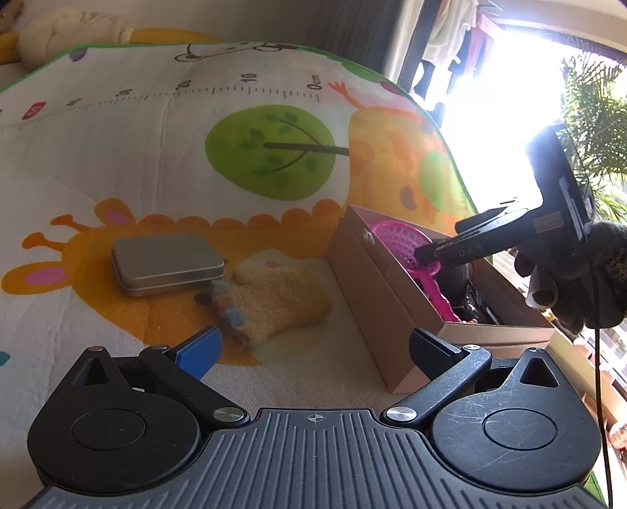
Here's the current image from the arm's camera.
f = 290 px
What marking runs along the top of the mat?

A ruler scale with numbers.

How far off is the spot at <274, 298> from whoever took this picture in meters? Just the number.

0.222

How far does the camera sit from the brown cardboard box at <376, 298> in meters? Just the number.

0.225

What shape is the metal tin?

It is a flat rectangle with rounded corners.

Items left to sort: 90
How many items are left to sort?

90 items.

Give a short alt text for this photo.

A gripper faces a colourful giraffe-print mat holding a tin, a fuzzy item and an open box.

